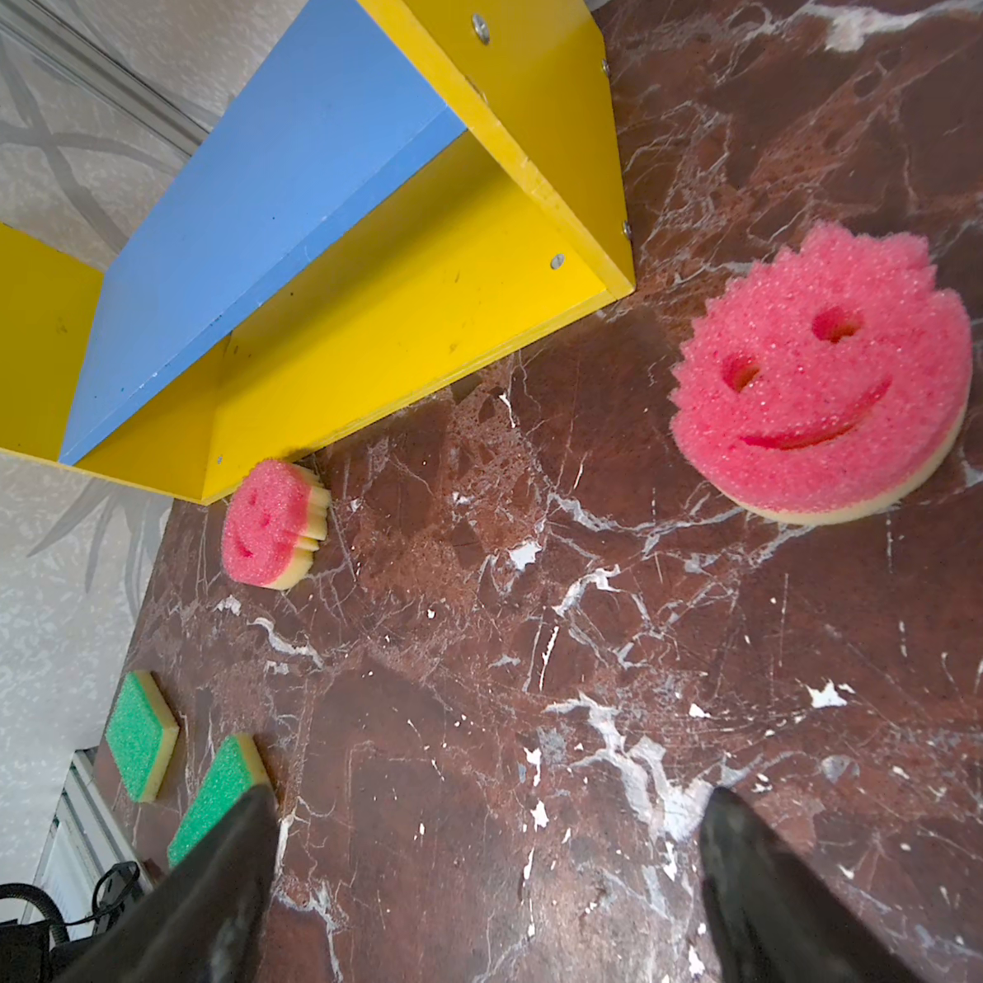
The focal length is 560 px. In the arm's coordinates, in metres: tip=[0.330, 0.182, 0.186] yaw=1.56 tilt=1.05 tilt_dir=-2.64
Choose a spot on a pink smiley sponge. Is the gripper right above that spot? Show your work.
Pink smiley sponge: pixel (824, 379)
Where the gripper would land: (768, 765)
Gap right in the image ≈ 0.054 m
Gap up in the image ≈ 0.124 m
Image right, in the arm's axes = (cos(yaw), sin(yaw)) = (cos(1.56), sin(1.56)) = (0.011, 1.000)
Image up, in the arm's axes = (-sin(yaw), cos(yaw)) = (-1.000, 0.011)
Move = gap right × image right + gap up × image up = 0.054 × (0.011, 1.000) + 0.124 × (-1.000, 0.011) = (-0.123, 0.055) m
Goal = tip + move = (0.330, 0.182) + (-0.123, 0.055) = (0.207, 0.237) m
Length of the move = √((-0.123)² + 0.055²) = 0.135 m
Lined up (within 0.02 m)? 0.135 ≥ 0.02, so no
